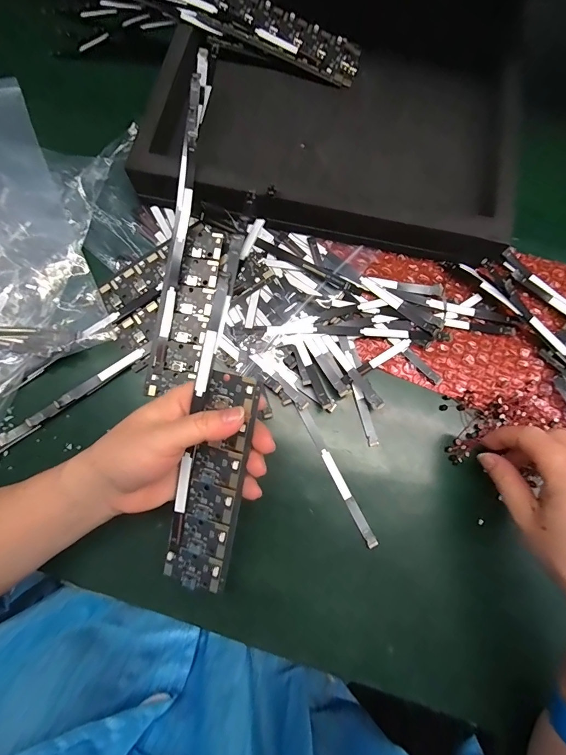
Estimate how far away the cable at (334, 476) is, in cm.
24.9
